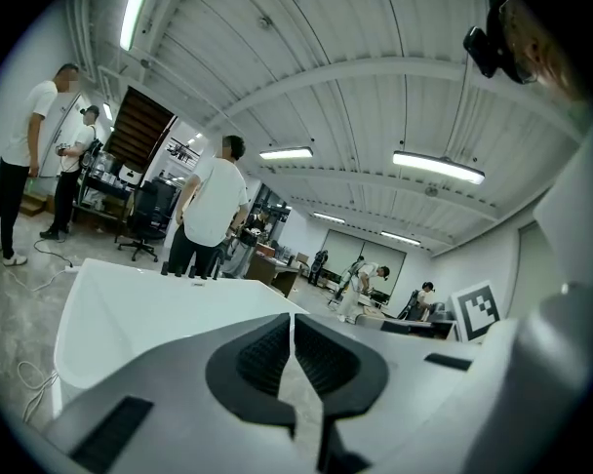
Under 10m from the camera, the point at (x=336, y=241)?
A. Yes B. No

A. Yes

Under 3m from the camera, the point at (x=410, y=275)?
A. Yes B. No

B. No

Under 1.4m from the camera, the point at (x=304, y=113)?
A. No B. Yes

A. No

Under 4m from the camera, the point at (x=277, y=132)?
A. Yes B. No

A. Yes

Under 0.93m from the camera, the point at (x=257, y=290)?
A. No B. Yes

A. No

